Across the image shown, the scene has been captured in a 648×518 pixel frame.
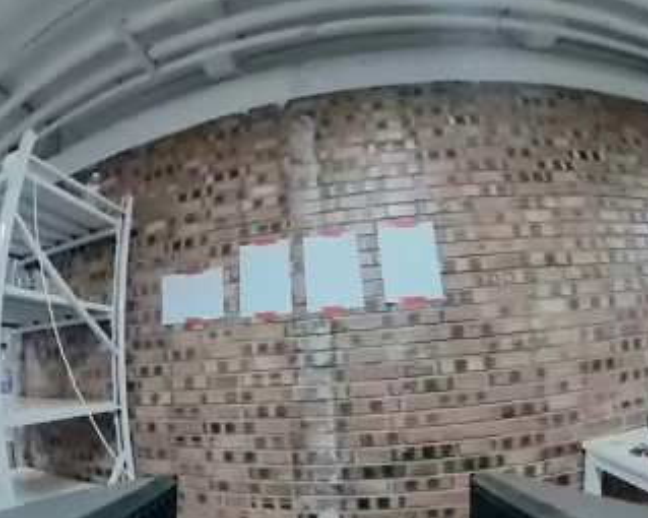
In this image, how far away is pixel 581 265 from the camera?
103.0 cm

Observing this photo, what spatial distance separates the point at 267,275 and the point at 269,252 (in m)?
0.092

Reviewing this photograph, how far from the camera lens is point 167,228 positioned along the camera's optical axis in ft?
4.467

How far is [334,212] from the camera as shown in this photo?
1.244m

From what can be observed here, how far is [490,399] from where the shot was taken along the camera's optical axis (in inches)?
36.73

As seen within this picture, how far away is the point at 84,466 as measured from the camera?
3.493 feet

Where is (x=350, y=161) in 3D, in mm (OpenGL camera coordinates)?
(109, 410, -1308)

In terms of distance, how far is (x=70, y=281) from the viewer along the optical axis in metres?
1.399

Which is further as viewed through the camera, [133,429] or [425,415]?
[133,429]

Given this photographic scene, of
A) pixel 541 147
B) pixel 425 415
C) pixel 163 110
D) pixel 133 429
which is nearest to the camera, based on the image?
pixel 425 415

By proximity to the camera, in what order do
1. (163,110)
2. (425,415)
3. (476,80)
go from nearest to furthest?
(425,415) → (476,80) → (163,110)

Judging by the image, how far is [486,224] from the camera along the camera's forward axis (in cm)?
113.7

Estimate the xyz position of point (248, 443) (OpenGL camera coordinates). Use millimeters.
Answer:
(-291, -687, -1004)

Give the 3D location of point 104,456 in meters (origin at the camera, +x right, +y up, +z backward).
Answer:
(-1.054, -0.871, -1.068)

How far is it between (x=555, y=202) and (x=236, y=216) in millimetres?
1328

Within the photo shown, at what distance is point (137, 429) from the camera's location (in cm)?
108.5

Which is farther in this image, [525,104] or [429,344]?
[525,104]

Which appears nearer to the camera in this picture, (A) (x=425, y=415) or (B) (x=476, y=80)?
(A) (x=425, y=415)

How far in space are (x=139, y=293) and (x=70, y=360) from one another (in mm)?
574

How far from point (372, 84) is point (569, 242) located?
3.628 feet

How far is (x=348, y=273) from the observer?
115.5cm

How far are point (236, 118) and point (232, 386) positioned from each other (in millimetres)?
1254

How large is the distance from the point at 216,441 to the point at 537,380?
1251 mm
